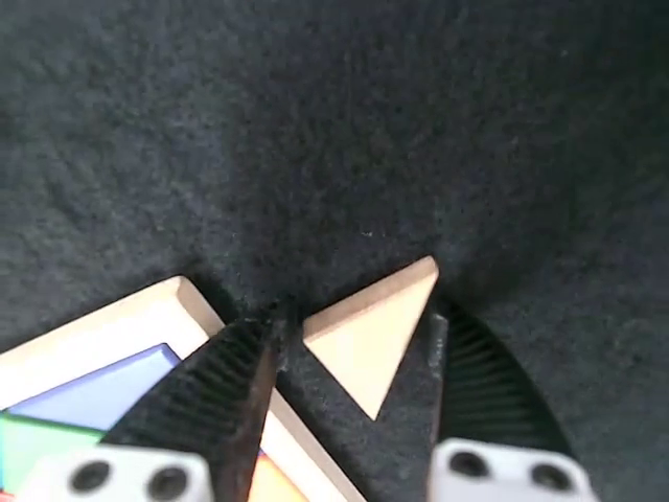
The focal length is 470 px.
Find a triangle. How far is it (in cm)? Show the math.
Position in the image: (359, 337)
Opposite edges: (330, 306), (408, 341)
Apparent size = sqrt((408 - 330)^2 + (341 - 306)^2) = 85 px
Real size ≈ 2.0 cm
Depth = focal length * real size / apparent size = 470 * 2.0 / 85 = 11.1 cm
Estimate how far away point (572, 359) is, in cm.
12.4
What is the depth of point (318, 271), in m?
0.110
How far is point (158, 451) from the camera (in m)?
0.079
